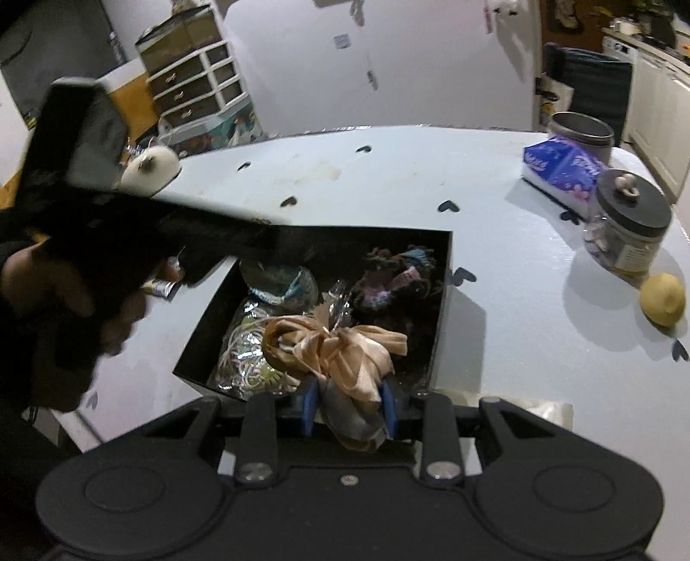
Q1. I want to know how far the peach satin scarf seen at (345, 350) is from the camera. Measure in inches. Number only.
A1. 5

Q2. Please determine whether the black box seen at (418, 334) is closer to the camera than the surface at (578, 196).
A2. Yes.

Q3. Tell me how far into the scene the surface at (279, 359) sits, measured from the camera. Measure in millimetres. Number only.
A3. 148

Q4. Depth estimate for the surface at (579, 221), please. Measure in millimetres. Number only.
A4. 314

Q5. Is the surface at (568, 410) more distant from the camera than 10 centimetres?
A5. Yes.

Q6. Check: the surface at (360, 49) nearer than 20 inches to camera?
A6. No.

